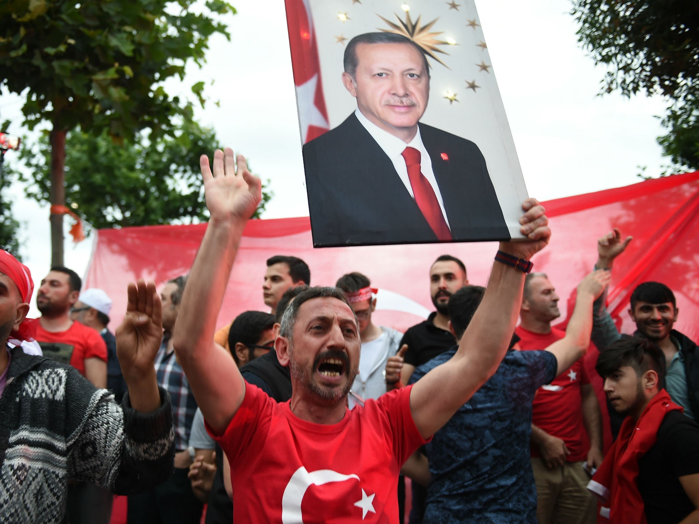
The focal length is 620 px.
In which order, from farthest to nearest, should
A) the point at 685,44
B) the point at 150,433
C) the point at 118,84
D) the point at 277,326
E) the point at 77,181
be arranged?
the point at 77,181, the point at 118,84, the point at 685,44, the point at 277,326, the point at 150,433

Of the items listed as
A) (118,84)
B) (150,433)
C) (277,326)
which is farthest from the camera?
(118,84)

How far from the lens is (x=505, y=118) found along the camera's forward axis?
240cm

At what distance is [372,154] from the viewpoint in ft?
6.91

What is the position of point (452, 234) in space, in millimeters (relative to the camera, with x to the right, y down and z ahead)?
(342, -91, 2039)

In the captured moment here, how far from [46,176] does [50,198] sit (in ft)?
63.4

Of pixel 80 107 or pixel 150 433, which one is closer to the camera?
pixel 150 433

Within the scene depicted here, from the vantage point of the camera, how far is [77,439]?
6.41ft

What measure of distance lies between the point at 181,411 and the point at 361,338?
141 centimetres

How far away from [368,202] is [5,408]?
1302 millimetres

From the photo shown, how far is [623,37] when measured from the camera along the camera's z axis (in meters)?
4.04

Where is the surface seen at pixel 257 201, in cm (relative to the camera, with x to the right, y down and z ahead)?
(-29, -19, 192)

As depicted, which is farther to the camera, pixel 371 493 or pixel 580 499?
pixel 580 499

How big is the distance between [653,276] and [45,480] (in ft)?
14.6

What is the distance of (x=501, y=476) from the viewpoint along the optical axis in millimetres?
3021

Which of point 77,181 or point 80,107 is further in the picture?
point 77,181

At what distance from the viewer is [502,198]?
2199mm

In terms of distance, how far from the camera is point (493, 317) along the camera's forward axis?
2271 millimetres

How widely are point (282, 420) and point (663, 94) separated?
3.48 meters

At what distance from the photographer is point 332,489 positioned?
1979 mm

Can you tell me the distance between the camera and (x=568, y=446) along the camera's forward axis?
410cm

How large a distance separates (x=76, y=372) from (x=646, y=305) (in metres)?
3.50

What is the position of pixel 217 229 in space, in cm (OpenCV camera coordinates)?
(-39, -10, 184)
